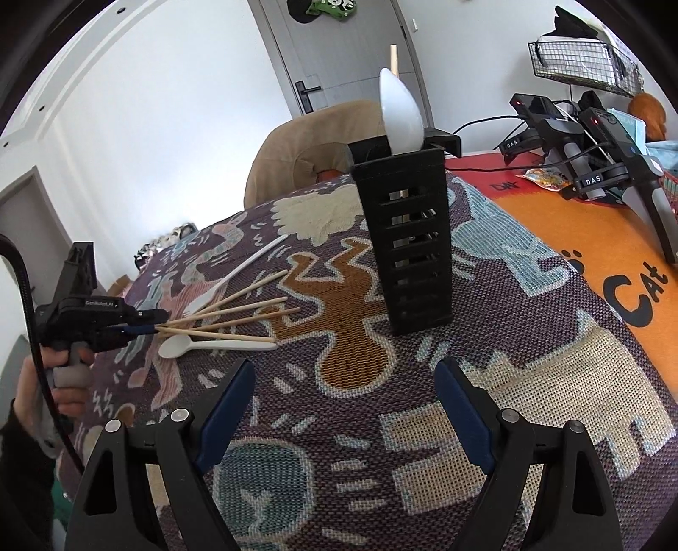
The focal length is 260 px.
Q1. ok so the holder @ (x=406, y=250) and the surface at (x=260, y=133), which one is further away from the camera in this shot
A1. the surface at (x=260, y=133)

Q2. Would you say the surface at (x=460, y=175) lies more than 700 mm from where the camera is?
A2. no

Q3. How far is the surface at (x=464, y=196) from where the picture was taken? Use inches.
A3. around 11.9 in

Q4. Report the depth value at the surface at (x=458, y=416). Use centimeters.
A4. around 8.2 cm

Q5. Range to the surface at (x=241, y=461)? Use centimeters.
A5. around 13.6 cm

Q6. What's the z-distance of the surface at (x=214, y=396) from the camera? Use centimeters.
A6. around 7.9 cm

